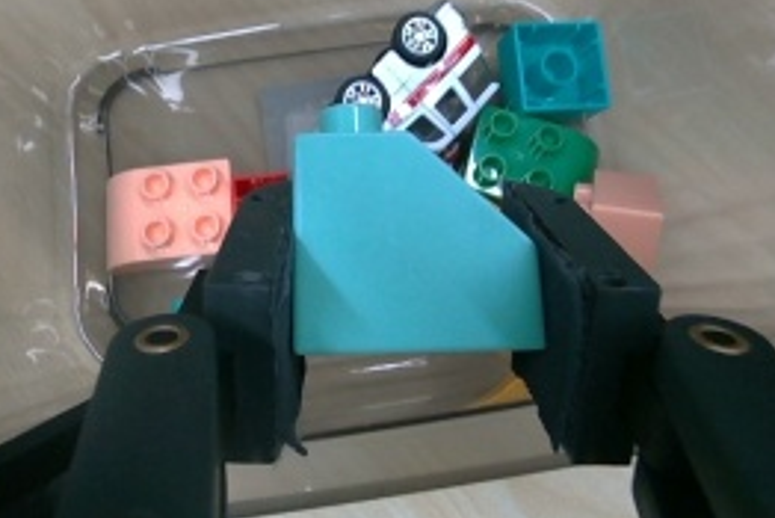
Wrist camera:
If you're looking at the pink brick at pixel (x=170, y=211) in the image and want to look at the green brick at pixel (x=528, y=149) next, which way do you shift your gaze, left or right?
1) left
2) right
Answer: 2
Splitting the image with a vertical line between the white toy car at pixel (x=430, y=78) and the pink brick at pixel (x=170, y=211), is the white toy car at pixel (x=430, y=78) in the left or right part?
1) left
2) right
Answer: 2
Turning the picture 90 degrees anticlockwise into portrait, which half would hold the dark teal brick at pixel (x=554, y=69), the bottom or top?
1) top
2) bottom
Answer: 1
